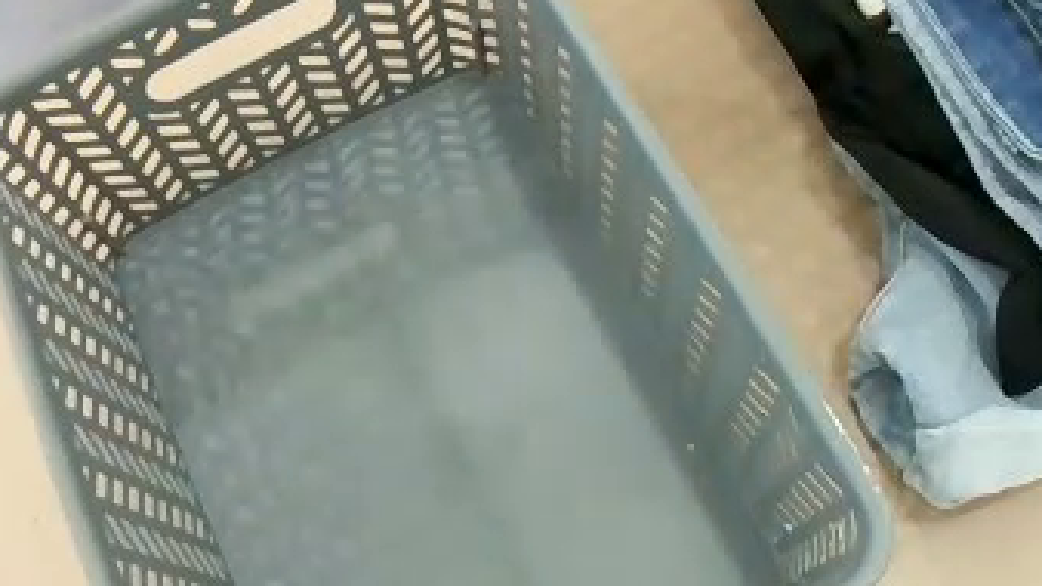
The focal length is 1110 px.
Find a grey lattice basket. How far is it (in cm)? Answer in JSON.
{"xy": [436, 430], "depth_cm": 45.5}
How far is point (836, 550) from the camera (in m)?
0.34
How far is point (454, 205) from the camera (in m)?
0.49
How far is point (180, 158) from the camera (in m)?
0.47
